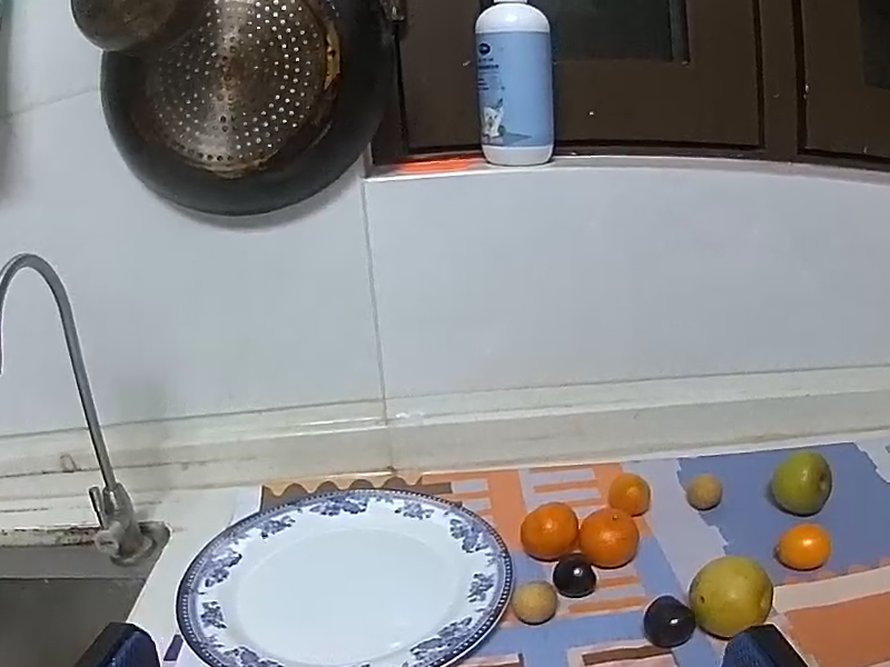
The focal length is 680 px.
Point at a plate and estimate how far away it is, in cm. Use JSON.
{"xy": [358, 590], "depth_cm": 43.3}
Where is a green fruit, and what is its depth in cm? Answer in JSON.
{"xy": [729, 595], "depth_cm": 35.0}
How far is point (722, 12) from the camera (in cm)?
49.7
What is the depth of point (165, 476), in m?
0.578
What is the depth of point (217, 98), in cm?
42.2
